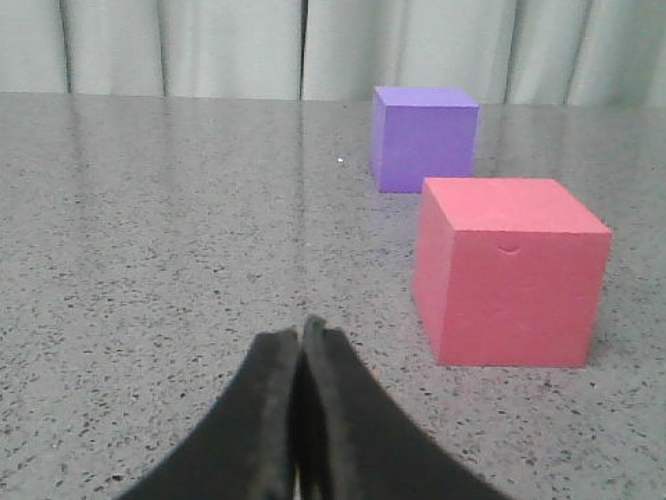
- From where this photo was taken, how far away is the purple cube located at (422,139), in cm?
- 45.0 cm, roughly.
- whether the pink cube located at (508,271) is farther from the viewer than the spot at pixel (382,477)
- yep
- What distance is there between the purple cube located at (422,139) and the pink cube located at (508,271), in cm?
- 20.1 cm or so.
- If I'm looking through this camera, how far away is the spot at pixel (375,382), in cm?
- Approximately 10.0 cm.
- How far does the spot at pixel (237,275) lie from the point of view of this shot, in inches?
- Estimated at 13.6 in.
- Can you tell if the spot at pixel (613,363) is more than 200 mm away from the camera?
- yep
